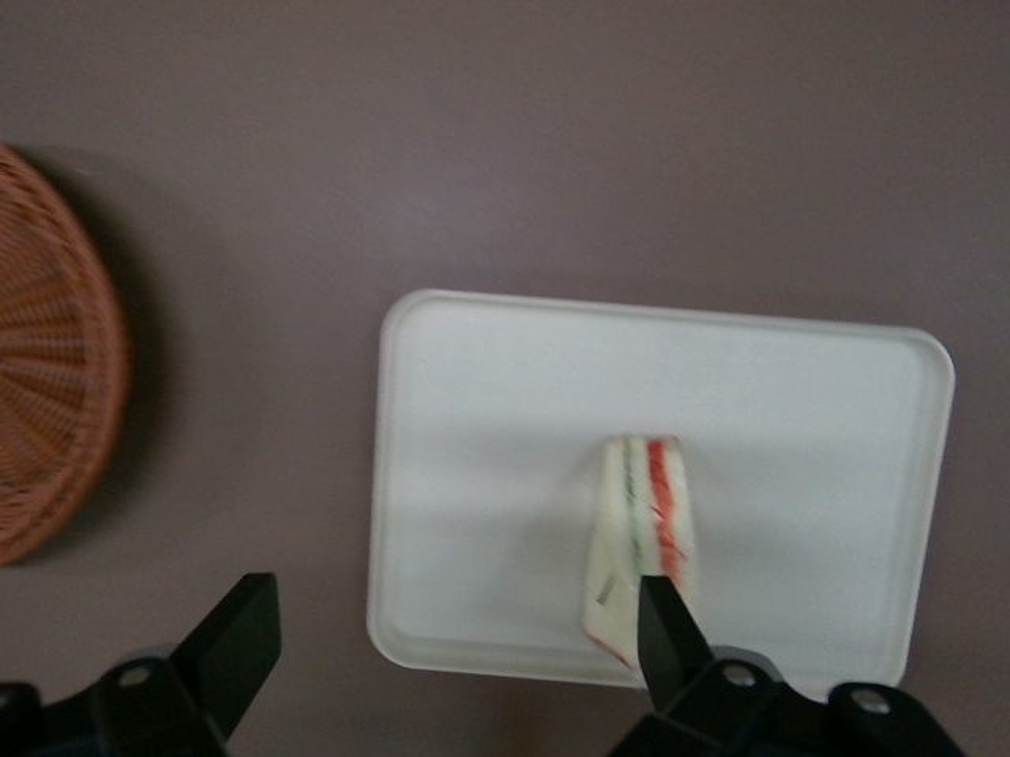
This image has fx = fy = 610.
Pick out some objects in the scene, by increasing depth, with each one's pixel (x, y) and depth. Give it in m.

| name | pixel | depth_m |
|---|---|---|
| brown wicker basket | [63, 358] | 0.405 |
| white plastic tray | [813, 450] | 0.418 |

